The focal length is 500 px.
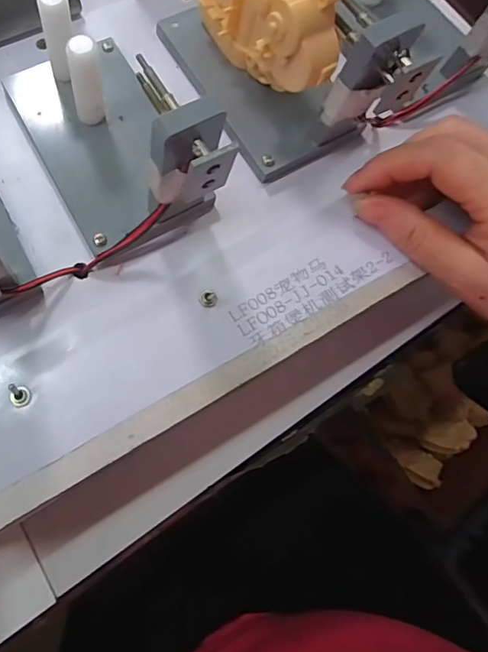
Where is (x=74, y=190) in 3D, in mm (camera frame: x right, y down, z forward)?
(-88, -71, 236)

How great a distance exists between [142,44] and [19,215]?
0.428 ft

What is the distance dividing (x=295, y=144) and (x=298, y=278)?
0.075 meters

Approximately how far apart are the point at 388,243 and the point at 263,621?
0.277 metres

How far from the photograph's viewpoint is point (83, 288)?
0.765 feet

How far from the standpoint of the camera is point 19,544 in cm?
26.8

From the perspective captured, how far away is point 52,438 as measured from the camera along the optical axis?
0.217 meters

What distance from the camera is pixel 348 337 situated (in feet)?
1.093

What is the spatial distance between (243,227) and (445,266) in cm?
9.9

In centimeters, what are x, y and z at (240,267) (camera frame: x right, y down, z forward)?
(-0.4, -3.3, 25.3)

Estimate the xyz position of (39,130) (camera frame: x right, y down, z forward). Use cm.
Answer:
(-11.1, -10.7, 23.9)

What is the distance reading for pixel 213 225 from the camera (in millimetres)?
255

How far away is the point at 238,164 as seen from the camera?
0.877 ft

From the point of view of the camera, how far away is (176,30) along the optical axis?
268 mm

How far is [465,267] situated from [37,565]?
26.2cm

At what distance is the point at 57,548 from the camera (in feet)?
0.896

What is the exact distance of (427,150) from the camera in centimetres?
23.7
